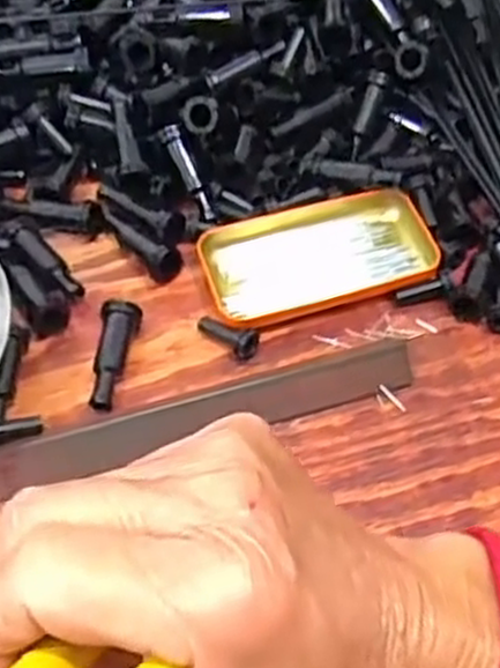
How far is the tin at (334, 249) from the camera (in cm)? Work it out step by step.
Opposite edges: (207, 285), (429, 229)
Actual span ≈ 14.5 cm
Apparent span = √((429 − 207)² + (285 − 229)²) = 229 px
Focal length ≈ 870 px
Distance from the camera = focal length × actual span ÷ apparent span = 870 × 14.5 ÷ 229 = 55.1 cm
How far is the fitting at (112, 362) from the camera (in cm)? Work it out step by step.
Opposite edges: (122, 300), (107, 411)
Actual span ≈ 6.5 cm
Apparent span = √((122 − 107)² + (411 − 300)²) = 112 px
Distance from the camera = focal length × actual span ÷ apparent span = 870 × 6.5 ÷ 112 = 50.5 cm
